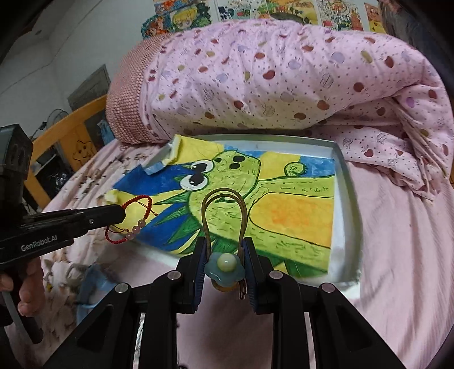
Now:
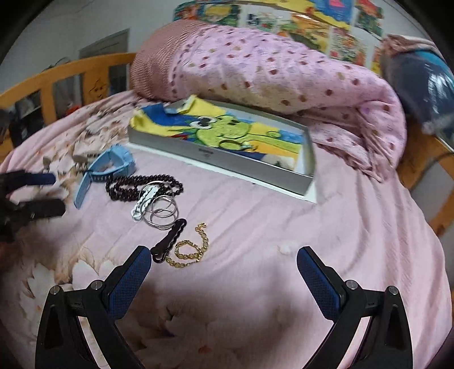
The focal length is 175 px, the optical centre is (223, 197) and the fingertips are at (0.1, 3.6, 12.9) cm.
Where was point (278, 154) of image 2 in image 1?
[307, 213]
